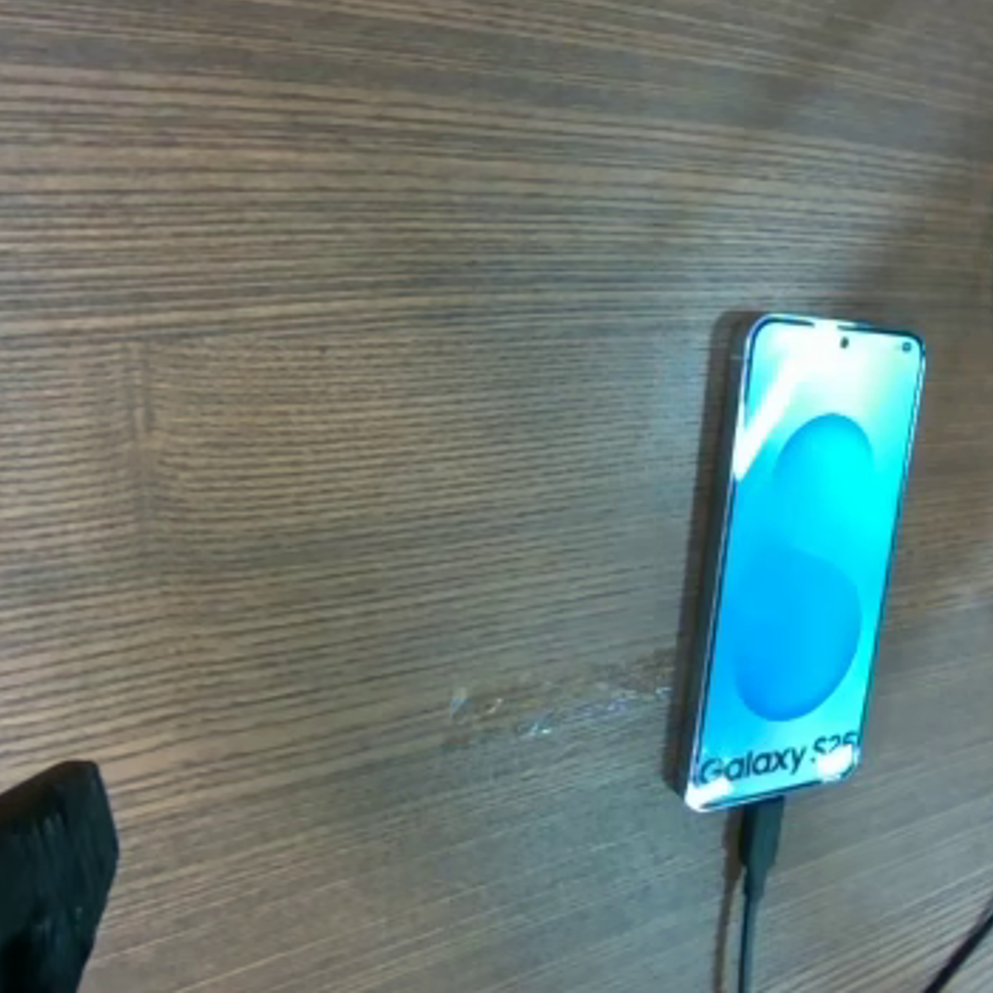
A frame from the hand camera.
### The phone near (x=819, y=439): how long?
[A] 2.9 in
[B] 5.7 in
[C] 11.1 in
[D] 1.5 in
B

